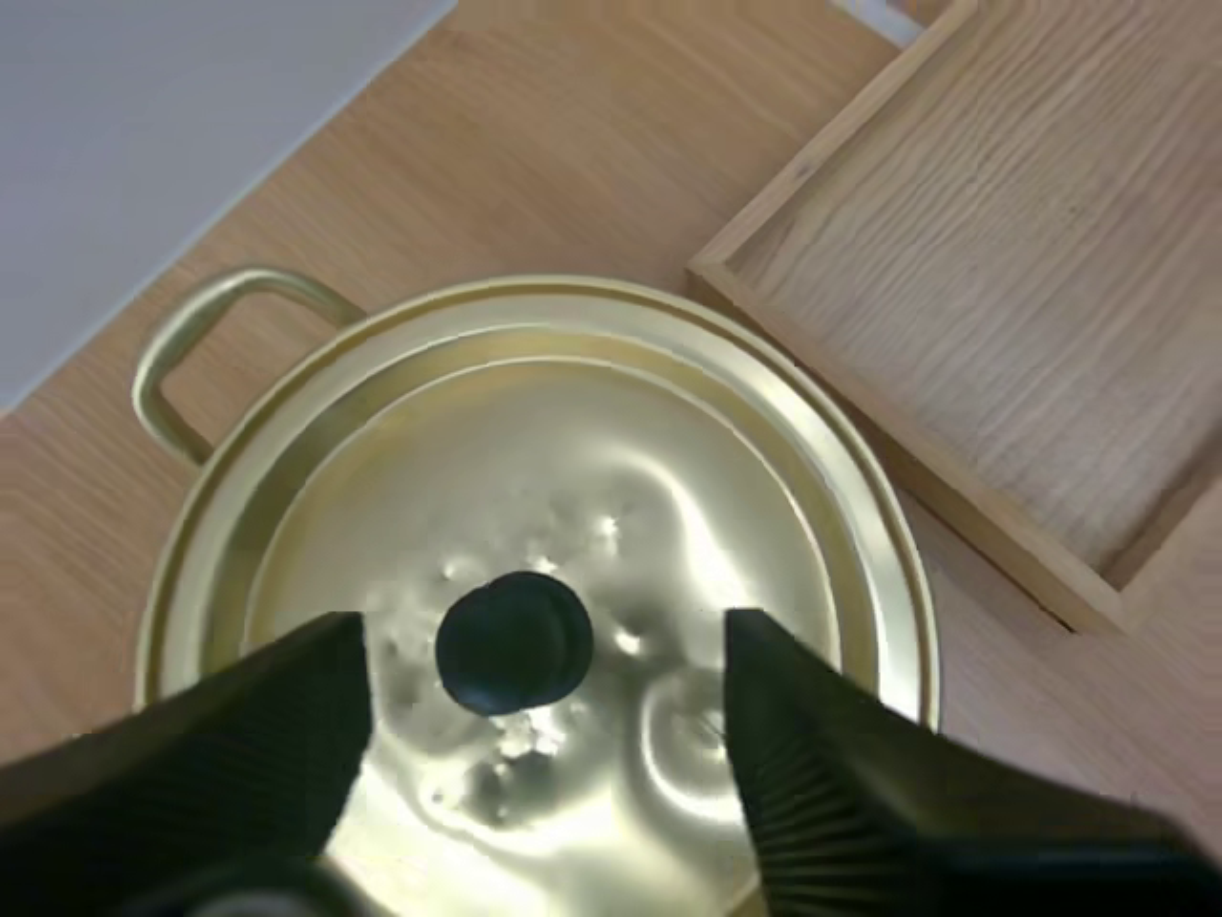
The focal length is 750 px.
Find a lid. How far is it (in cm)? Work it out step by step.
Position in the image: (592, 434)
Edges: (336, 860), (777, 353)
Apparent size = sqrt((777 - 336)**2 + (860 - 353)**2) = 672 px
Real size ~ 14.5 cm
Depth = focal length * real size / apparent size = 750 * 14.5 / 672 = 16.2 cm
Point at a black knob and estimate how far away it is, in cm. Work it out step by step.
Position in the image: (516, 640)
Edges: (438, 661), (588, 623)
Apparent size = sqrt((588 - 438)**2 + (661 - 623)**2) = 155 px
Real size ~ 3.0 cm
Depth = focal length * real size / apparent size = 750 * 3.0 / 155 = 14.5 cm
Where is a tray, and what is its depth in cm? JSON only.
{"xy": [982, 256], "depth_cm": 23.7}
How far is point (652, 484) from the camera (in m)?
0.166
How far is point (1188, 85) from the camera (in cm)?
24.4
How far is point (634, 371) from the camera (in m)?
0.172
